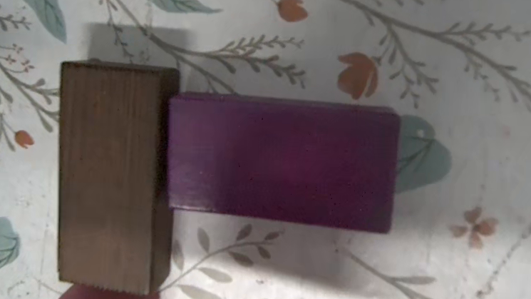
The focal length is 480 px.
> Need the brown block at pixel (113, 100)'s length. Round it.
6 cm
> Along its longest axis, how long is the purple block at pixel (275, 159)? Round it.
6 cm
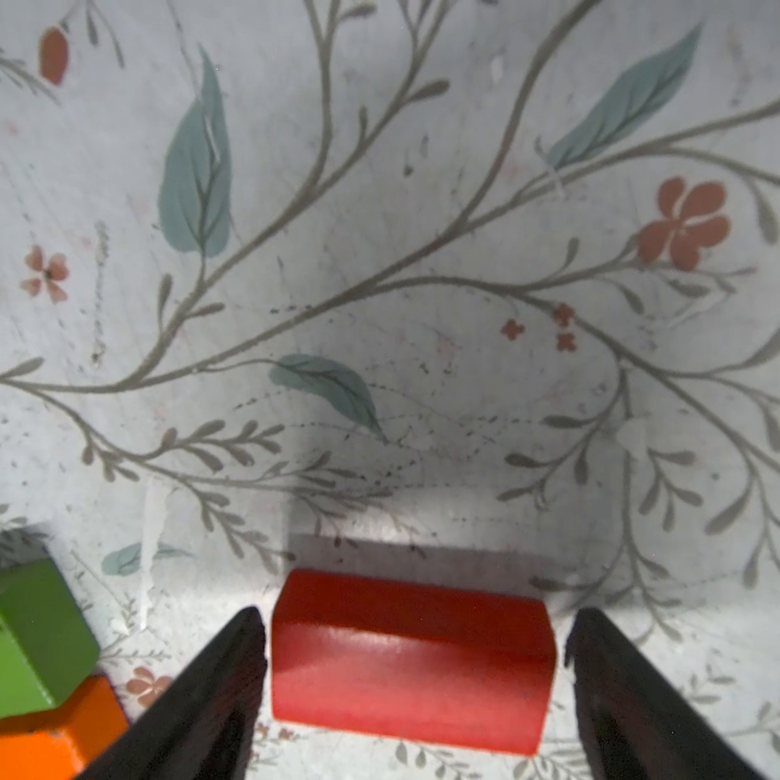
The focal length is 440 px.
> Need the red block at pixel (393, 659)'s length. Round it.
6 cm
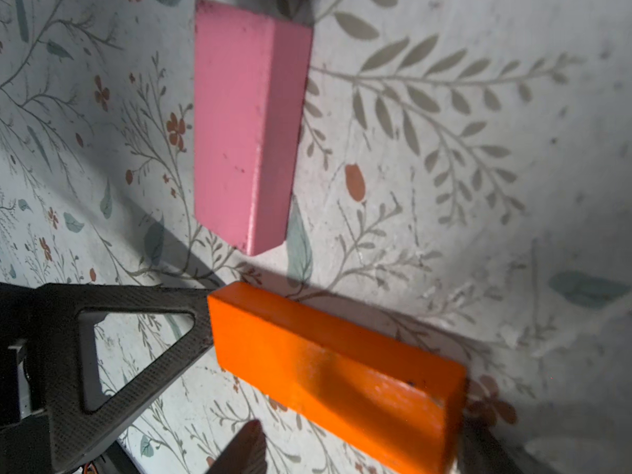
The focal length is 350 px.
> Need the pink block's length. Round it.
6 cm
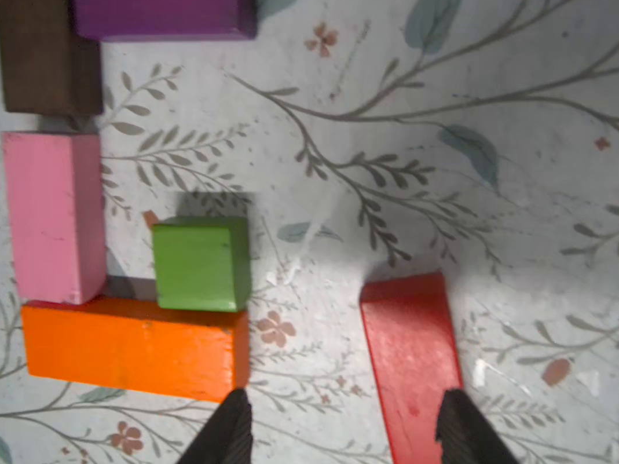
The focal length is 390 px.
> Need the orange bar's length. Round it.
9 cm
